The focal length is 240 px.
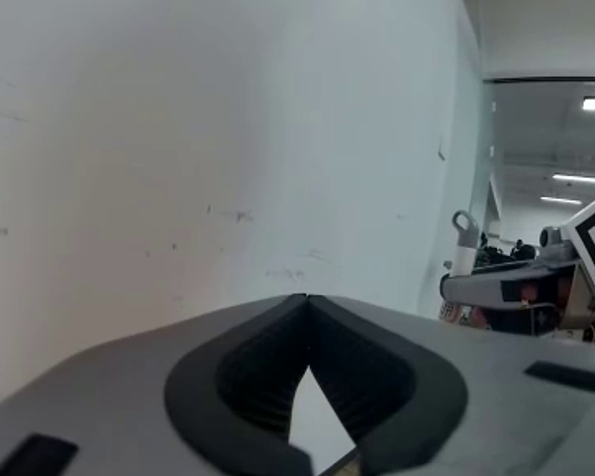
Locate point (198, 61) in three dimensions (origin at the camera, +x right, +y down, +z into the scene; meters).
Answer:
(-0.118, -0.195, 0.223)

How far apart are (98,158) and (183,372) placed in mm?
239

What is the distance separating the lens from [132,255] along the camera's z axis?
24.9 centimetres

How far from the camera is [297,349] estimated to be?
0.105m

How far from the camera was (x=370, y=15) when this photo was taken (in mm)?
382

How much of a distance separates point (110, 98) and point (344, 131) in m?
0.369

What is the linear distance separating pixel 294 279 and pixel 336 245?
115 mm

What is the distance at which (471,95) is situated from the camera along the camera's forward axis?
1.104m

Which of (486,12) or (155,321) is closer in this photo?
(155,321)

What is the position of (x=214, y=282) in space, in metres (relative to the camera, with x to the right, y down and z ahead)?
(-0.110, 0.062, 0.328)

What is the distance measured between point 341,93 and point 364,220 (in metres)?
0.276

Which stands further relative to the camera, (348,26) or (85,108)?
(348,26)

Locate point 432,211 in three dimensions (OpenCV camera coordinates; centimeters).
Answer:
(51.0, -8.4, 85.7)

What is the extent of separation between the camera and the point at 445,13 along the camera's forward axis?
679mm

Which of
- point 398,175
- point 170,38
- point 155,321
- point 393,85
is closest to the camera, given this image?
point 170,38

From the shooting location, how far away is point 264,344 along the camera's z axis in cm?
8.5

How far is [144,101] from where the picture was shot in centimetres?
20.5

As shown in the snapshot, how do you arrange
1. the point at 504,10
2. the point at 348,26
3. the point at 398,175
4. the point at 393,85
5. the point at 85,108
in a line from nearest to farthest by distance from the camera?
the point at 85,108 < the point at 348,26 < the point at 393,85 < the point at 398,175 < the point at 504,10

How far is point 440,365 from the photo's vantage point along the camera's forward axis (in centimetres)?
6.0

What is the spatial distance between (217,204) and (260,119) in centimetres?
12.6

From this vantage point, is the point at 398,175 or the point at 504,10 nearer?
the point at 398,175

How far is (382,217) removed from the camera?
589mm

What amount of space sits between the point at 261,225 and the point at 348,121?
0.839ft
